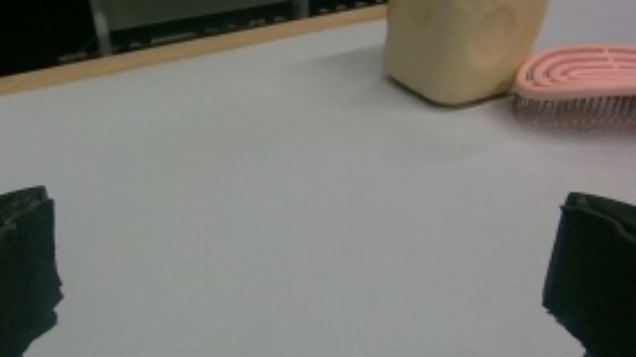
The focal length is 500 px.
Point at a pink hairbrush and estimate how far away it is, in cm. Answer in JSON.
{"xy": [589, 85], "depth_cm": 29.2}
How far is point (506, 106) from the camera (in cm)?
34.5
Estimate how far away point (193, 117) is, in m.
0.346
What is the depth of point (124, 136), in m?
0.329
